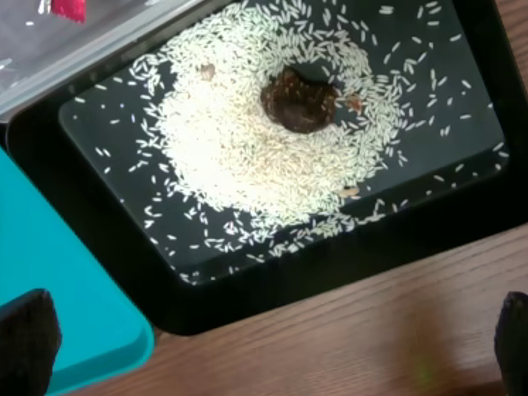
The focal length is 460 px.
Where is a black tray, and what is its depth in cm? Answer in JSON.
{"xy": [481, 208], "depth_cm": 27.9}
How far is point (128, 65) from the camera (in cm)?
27.9
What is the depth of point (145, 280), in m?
0.331
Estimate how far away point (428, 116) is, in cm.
27.3
